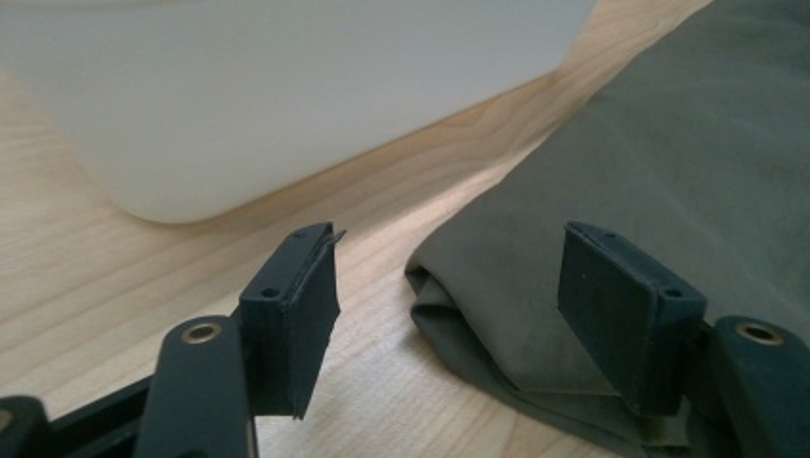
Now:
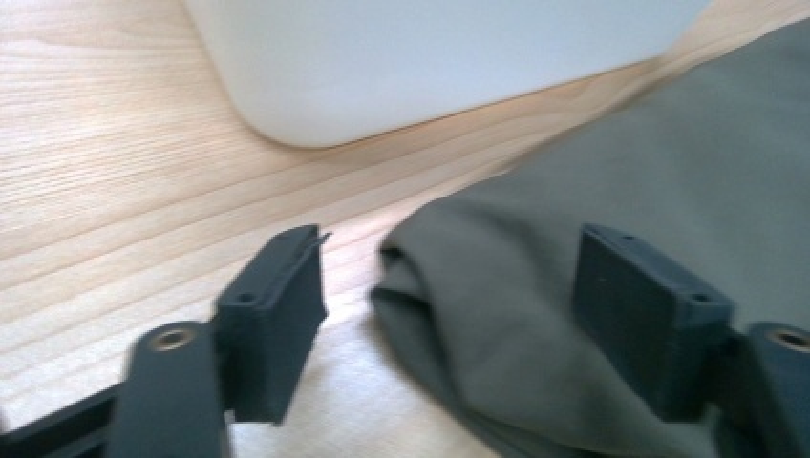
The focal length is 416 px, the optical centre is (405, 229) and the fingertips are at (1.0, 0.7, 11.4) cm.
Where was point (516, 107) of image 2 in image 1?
[411, 145]
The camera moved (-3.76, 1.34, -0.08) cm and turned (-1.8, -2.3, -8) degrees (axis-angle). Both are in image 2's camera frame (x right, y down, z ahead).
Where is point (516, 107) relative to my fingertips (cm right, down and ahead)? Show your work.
In image 1: (411, 145)
Lens distortion: small
Corrected for the turn = (411, 145) rotated by (1.8, 2.3, 8) degrees = (440, 134)
Shift in x = 440 - 516 = -76 px
Pixels from centre = 440 - 405 = 35 px
Depth = (focal length * move right - pixels from centre * move ahead) / shift = (416 * (-3.76) - 35 * (-0.08)) / (-76) = (-1564.16 - (-2.8)) / (-76) = -1561.36 / (-76) = 20.5 cm
Right of the camera = (x - centre x) * depth / focal length = (516 - 405) * 20.5 / 416 = 5.5 cm
Down from the camera = (y - centre y) * depth / focal length = (107 - 229) * 20.5 / 416 = -6.0 cm
From the fingertips = (right, down, depth) - fingertips = (5.5, -6.0, 20.5) - (1.0, 0.7, 11.4) = (4.5, -6.7, 9.1) cm
Would the fingertips close on that exact spot? no
